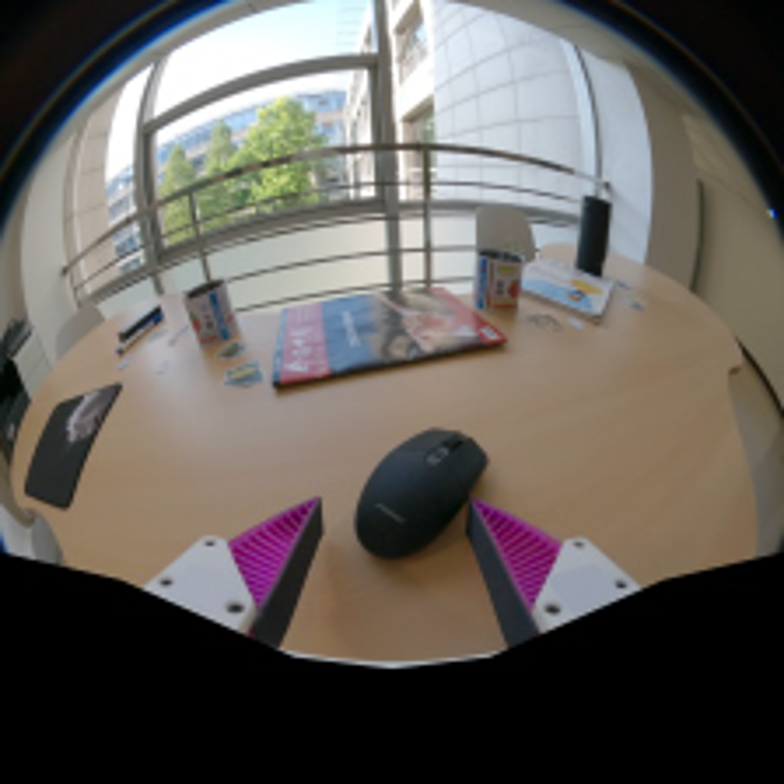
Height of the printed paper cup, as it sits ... 0.082 m.
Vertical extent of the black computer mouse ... 0.037 m.
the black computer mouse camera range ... 0.178 m.
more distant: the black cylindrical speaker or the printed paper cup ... The black cylindrical speaker.
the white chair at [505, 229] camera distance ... 1.247 m.
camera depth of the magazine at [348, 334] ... 0.388 m.
